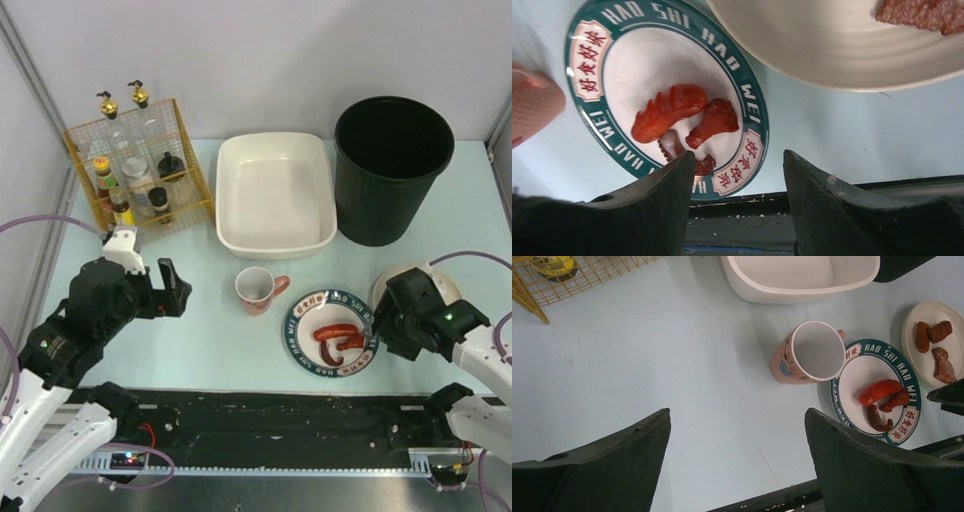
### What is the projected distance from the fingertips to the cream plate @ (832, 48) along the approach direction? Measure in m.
0.047 metres.

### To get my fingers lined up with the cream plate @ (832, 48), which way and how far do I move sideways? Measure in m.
Right by 0.058 metres.

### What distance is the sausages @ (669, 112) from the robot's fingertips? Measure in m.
0.072 metres.

